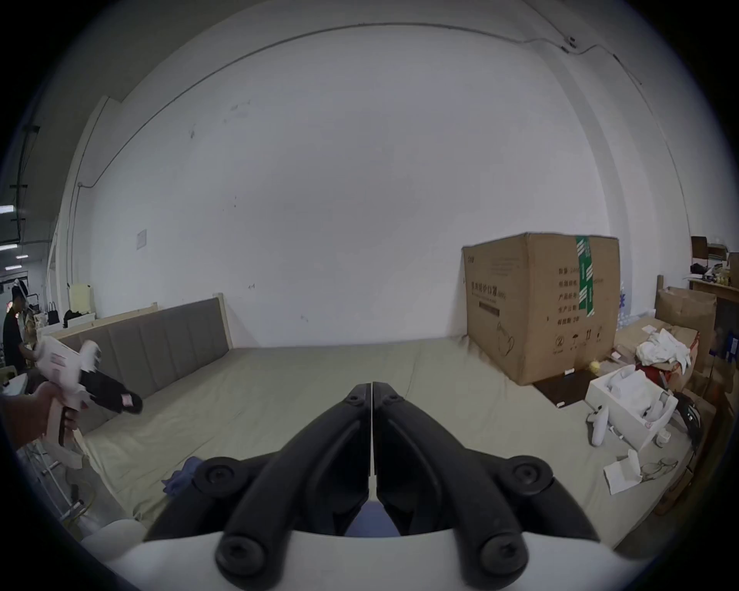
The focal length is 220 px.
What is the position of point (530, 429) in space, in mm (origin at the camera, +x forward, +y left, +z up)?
(378, -401, -332)

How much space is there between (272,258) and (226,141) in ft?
3.40

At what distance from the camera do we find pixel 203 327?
1030 millimetres

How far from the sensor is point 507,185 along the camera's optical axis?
1.02 metres

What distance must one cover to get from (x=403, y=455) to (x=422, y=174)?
1.27 metres

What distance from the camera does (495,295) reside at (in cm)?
77.7

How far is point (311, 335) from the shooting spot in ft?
4.06

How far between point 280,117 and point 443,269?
1.46 metres

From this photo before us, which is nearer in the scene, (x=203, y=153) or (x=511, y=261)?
(x=511, y=261)

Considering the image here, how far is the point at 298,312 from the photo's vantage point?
122.6cm

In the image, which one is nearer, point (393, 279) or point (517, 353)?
point (517, 353)

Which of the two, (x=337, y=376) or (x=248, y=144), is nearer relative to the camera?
(x=337, y=376)

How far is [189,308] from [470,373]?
1.40 m

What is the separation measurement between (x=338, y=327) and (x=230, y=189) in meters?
1.17

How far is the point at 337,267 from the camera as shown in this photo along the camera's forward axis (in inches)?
46.28

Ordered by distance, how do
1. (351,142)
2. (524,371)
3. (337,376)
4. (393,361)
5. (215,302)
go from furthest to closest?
1. (215,302)
2. (351,142)
3. (393,361)
4. (337,376)
5. (524,371)

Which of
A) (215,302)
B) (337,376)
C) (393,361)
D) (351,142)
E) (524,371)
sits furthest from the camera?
(215,302)

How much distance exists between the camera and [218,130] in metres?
1.10

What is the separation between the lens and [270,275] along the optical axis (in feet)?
3.97

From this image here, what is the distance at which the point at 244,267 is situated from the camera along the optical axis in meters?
1.22

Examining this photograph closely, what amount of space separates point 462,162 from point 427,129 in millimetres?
288

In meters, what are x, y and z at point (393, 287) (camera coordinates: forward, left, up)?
(1.169, -0.128, 0.044)

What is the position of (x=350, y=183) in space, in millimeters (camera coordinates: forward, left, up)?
(1106, 103, 623)
